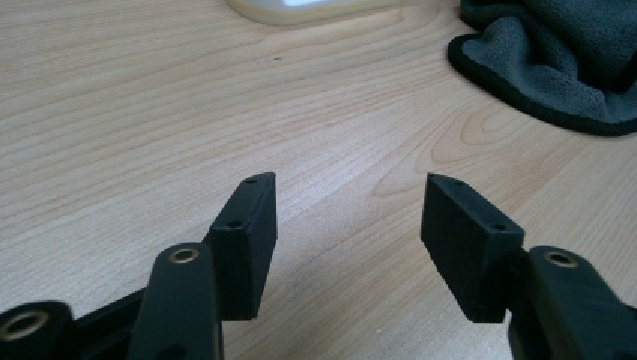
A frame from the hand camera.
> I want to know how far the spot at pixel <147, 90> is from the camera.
166 millimetres
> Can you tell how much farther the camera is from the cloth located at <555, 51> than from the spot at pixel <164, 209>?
109 millimetres
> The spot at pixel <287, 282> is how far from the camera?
125 millimetres
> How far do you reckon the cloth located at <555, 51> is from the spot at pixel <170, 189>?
278 millimetres
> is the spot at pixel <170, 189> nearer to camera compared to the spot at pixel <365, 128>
yep
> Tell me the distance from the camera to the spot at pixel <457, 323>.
130 millimetres
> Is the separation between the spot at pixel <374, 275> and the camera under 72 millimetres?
nope
